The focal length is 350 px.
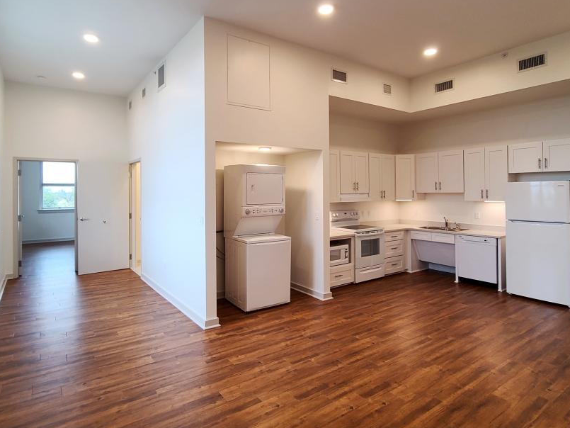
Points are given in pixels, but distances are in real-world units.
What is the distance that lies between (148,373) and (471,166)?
17.9ft

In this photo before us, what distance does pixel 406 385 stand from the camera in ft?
8.75

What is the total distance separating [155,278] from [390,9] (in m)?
4.67

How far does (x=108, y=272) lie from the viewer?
645 cm

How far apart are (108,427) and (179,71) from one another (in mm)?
3743

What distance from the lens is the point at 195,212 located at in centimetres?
394

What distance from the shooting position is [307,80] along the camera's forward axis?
15.0 ft

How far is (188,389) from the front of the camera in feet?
8.53

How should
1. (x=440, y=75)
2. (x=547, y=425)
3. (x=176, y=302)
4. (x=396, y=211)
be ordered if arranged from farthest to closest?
1. (x=396, y=211)
2. (x=440, y=75)
3. (x=176, y=302)
4. (x=547, y=425)

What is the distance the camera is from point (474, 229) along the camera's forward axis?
602 cm

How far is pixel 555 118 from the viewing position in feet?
16.9

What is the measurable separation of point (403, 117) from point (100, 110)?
5.49 metres

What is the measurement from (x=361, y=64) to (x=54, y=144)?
17.2 feet

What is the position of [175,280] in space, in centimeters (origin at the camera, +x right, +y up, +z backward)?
(-143, -86, -459)

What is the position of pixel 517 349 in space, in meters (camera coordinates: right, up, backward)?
(2.11, -1.23, -3.29)

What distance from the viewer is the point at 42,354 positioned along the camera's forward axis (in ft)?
10.3

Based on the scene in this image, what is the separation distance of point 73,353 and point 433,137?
6332mm

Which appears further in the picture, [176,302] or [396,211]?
[396,211]

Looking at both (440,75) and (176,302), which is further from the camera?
(440,75)

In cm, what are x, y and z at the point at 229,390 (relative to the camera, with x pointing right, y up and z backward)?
(-42, -129, -259)

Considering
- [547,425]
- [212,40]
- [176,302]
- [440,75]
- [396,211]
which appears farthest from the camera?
[396,211]

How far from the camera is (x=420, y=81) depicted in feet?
18.9

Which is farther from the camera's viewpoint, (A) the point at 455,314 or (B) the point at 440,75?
(B) the point at 440,75
